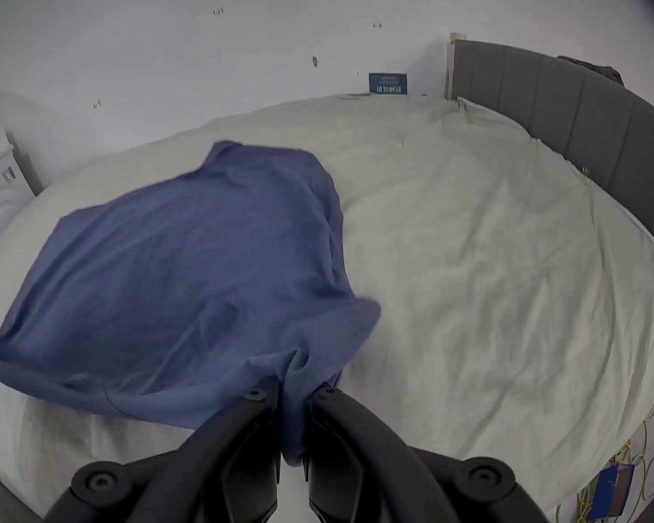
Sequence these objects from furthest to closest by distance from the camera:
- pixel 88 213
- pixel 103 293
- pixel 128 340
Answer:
pixel 88 213 > pixel 103 293 > pixel 128 340

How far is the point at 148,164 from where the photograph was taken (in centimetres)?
57.3

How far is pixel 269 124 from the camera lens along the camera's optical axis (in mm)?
670

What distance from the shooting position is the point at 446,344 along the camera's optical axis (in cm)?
21.8

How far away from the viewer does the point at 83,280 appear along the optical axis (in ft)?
0.870

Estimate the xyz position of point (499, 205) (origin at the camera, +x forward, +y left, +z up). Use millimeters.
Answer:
(355, -283, 90)

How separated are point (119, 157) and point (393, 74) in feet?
3.941

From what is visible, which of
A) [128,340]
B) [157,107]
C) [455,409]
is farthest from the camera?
[157,107]

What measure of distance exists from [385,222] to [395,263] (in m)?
0.071

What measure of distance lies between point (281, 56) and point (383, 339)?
41.87 inches

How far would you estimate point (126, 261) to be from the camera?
28.8 cm

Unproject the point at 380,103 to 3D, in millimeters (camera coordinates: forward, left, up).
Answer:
(770, -198, 539)

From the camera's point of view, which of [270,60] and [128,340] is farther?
[270,60]

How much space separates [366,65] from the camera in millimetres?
865

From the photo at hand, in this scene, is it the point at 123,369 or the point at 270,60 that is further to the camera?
the point at 270,60

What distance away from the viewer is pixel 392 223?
13.05 inches

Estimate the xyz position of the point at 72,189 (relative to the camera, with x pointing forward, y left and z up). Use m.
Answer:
(0.576, 0.894, 0.270)

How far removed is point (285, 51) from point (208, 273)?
0.976m

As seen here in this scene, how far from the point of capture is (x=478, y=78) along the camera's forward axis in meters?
0.688

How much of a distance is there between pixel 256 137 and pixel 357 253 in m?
0.472

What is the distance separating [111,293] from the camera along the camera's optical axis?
252 mm

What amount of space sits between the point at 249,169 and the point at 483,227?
389mm

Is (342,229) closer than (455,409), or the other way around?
(455,409)
